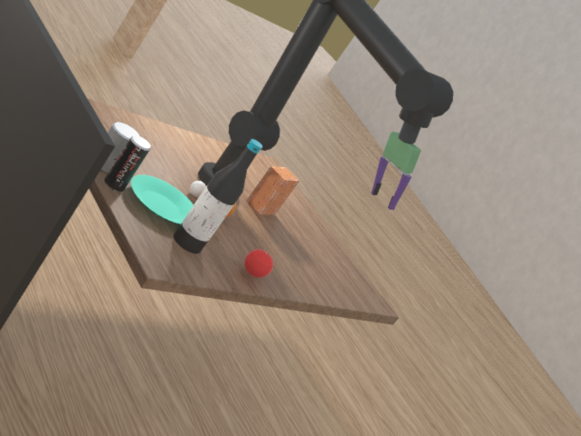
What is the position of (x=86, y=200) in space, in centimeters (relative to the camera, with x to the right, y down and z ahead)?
(-77.6, -6.7, 327.1)

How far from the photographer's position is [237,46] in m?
6.45

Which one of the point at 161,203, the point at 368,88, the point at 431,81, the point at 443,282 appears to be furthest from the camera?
the point at 368,88

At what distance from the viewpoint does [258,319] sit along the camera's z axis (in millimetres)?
3326

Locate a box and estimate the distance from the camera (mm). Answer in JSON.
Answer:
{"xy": [272, 190], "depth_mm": 2396}

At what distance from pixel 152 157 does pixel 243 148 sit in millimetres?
246

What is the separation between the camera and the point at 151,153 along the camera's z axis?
90.99 inches

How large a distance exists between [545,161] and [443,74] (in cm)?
131.6

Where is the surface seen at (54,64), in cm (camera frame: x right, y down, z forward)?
(-46.1, -29.8, 167.4)

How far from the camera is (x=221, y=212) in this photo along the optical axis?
1957mm

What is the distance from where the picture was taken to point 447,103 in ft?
6.51

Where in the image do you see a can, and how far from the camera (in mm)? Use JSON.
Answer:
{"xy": [127, 163], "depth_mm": 1984}

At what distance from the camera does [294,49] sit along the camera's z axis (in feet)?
7.31

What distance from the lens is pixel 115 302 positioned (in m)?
2.84

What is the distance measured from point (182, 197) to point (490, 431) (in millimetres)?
2198

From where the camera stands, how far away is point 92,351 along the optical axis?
8.426 feet

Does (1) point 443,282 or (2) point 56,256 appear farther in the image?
(1) point 443,282

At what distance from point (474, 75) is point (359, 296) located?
4006 mm

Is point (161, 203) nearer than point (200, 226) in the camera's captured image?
No
